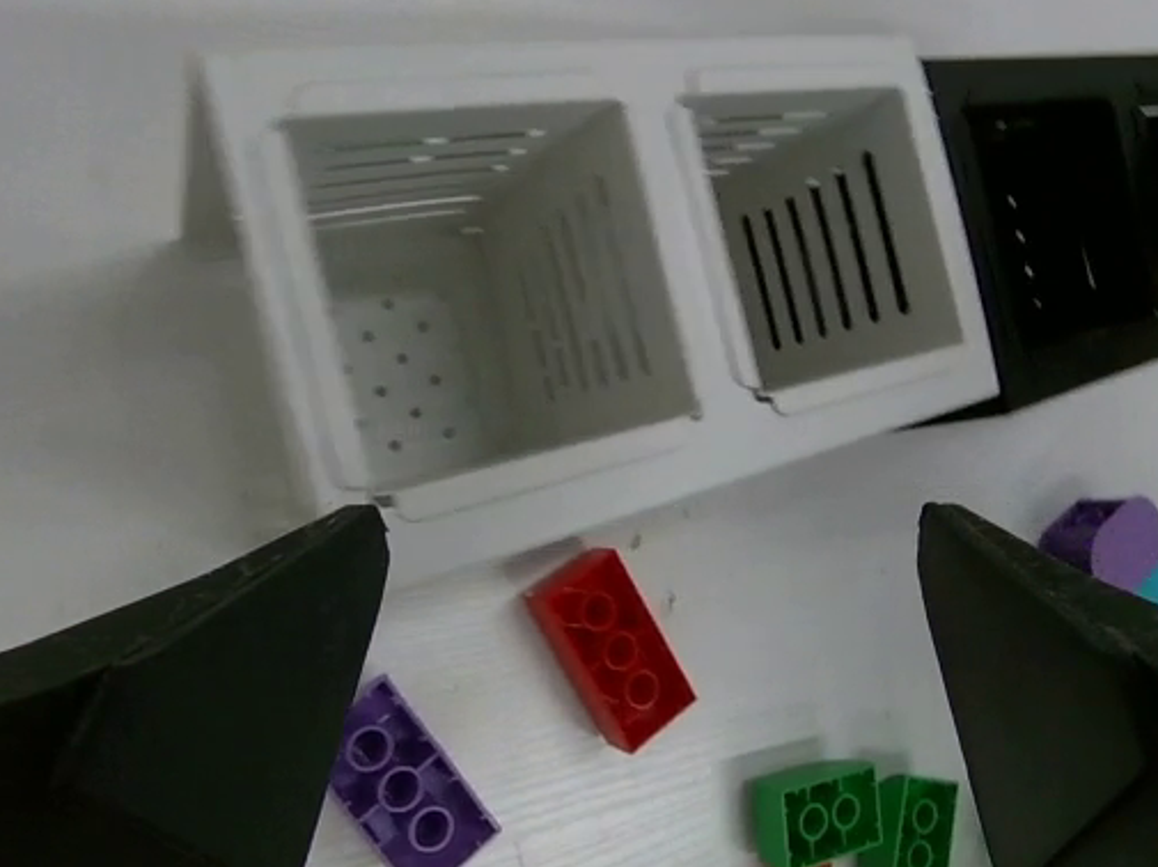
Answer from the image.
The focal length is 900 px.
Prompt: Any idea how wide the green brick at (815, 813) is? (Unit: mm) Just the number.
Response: 36

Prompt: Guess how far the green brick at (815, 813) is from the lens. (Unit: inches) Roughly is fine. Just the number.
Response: 14

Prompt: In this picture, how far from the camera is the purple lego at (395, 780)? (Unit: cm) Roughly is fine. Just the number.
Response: 27

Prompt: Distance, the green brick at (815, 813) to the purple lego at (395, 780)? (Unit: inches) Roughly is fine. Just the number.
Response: 6

